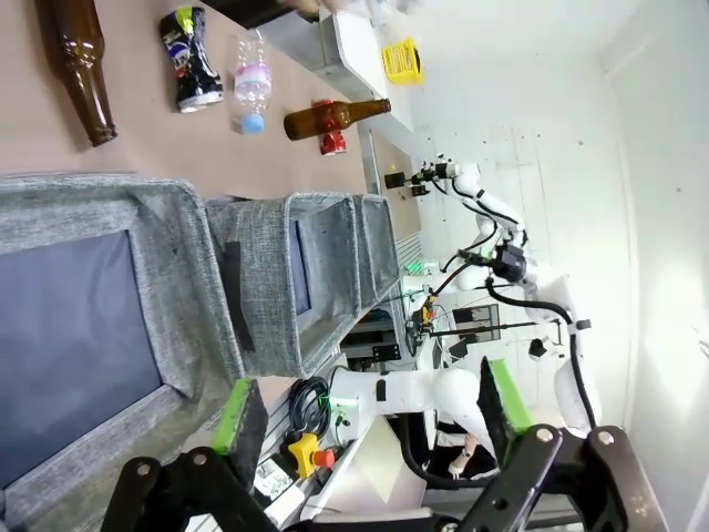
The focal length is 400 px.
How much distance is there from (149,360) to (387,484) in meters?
0.99

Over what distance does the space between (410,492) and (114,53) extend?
1.44 meters

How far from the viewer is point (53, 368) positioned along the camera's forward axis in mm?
242

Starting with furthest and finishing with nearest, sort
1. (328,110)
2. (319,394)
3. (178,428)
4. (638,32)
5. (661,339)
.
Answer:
(661,339)
(638,32)
(319,394)
(328,110)
(178,428)

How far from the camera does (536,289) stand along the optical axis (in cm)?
99.3

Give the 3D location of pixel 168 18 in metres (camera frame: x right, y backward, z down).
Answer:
(-0.216, -0.366, -0.295)

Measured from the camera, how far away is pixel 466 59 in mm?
2741

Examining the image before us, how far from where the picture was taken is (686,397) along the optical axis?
6.766ft

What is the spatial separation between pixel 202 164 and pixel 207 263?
17.3 centimetres

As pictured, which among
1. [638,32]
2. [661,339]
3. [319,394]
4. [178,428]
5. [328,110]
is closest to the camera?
[178,428]

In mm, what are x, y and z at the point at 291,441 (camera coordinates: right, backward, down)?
(-135, -809, 366)

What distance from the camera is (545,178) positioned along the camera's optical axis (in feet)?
9.51

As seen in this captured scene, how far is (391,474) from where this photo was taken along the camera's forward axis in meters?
1.15

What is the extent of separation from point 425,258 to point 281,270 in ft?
9.20

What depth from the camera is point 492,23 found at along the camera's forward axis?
2149 mm

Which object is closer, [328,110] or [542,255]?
[328,110]

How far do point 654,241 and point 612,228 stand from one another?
0.43 meters

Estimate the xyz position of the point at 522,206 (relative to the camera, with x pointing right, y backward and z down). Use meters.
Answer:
(1.346, -3.010, -0.523)

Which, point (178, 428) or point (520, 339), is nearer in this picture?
point (178, 428)

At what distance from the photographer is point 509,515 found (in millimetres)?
67

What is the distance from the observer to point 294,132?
69.5cm

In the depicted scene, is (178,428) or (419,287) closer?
(178,428)

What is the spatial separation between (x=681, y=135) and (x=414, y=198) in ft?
6.30
